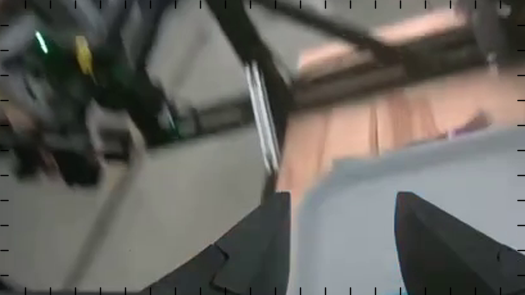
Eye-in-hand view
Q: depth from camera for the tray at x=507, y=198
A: about 42.6cm
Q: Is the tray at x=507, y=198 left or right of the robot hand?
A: right
